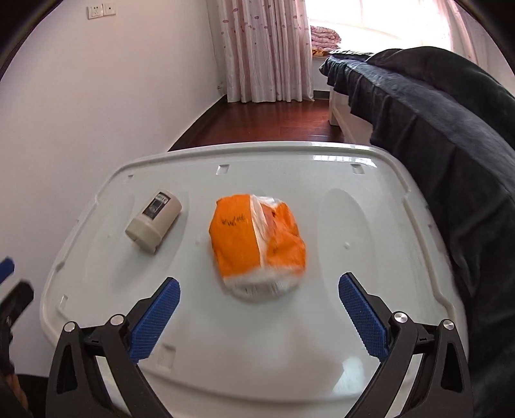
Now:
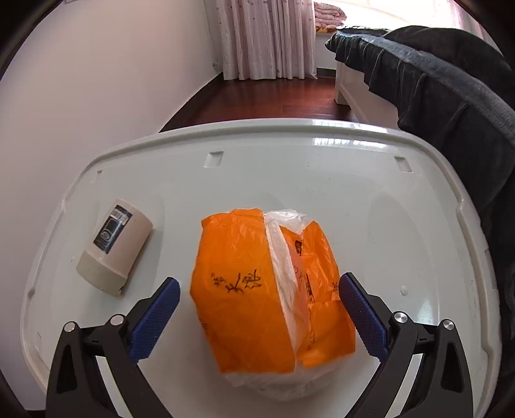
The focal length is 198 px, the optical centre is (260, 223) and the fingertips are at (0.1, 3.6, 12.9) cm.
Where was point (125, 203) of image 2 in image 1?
[166, 191]
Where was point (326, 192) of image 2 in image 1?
[295, 187]
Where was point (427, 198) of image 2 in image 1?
[374, 190]
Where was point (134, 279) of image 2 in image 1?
[165, 242]
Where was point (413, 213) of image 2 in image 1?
[359, 200]
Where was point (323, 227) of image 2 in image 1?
[291, 207]
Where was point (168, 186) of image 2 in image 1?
[190, 186]
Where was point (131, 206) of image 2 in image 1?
[170, 193]
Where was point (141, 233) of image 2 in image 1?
[174, 211]
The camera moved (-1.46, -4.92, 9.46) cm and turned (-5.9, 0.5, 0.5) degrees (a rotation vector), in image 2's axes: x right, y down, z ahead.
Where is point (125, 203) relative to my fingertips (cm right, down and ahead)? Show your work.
In image 1: (166, 191)
Lens distortion: too large to triangulate
Depth by eye ≈ 14.0 cm
Right of the camera ≈ -11.5 cm
Down from the camera ≈ -1.7 cm
From the fingertips = (right, down, depth) − fingertips = (-11.5, -1.7, 14.0) − (0.1, 3.6, 12.9) = (-11.6, -5.3, 1.1) cm
If I closed now, would that point be between the fingertips? no
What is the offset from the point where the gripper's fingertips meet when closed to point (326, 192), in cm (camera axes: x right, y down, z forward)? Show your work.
In image 1: (295, 187)
Lens distortion: too large to triangulate
Depth by eye ≈ 17.3 cm
Right of the camera ≈ 6.1 cm
Down from the camera ≈ -2.9 cm
From the fingertips = (right, down, depth) − fingertips = (6.1, -2.9, 17.3) − (0.1, 3.6, 12.9) = (6.0, -6.5, 4.4) cm
If I closed now, would that point be between the fingertips? no
